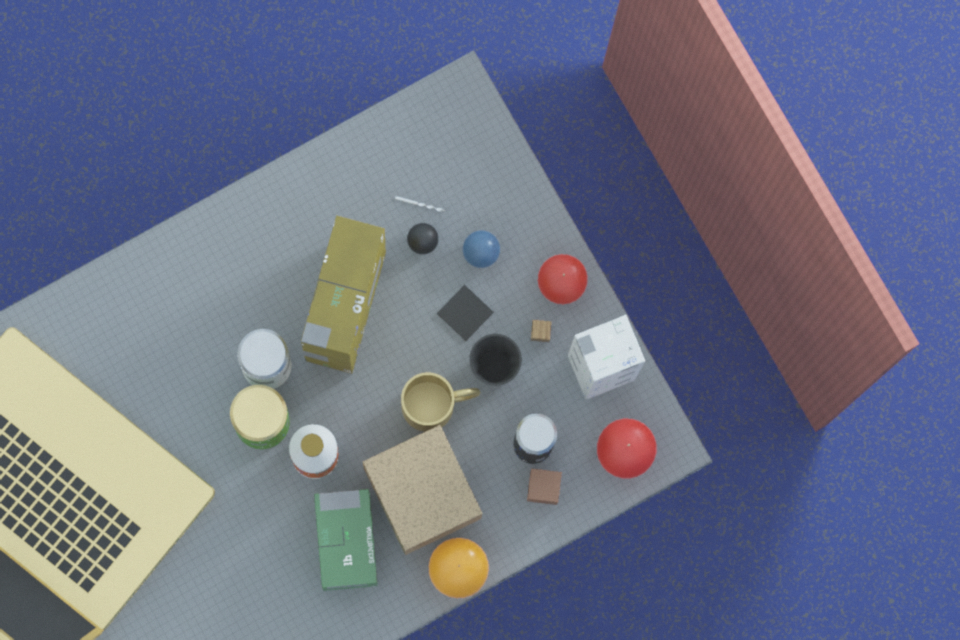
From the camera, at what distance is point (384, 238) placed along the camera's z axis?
422.5 cm

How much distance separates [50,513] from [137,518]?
0.115 meters

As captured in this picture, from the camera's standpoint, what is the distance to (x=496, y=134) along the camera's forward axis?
14.389ft

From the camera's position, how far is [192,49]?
5.101 m

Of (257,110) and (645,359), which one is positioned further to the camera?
(257,110)

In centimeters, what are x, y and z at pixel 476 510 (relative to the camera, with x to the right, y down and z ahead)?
(-0.5, 24.9, 422.6)

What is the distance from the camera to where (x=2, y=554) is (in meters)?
4.260

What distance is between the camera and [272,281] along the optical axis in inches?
171.26

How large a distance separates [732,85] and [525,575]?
1.052m

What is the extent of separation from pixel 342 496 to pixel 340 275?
30.3 cm

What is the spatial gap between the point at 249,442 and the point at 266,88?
3.267 ft

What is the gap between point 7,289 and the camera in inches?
198.39

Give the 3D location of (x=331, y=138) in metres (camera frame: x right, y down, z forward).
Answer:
(-0.201, -0.246, 4.380)

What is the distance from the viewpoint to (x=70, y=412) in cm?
430.7

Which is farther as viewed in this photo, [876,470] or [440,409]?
[876,470]

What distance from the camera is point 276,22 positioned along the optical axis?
5110 mm
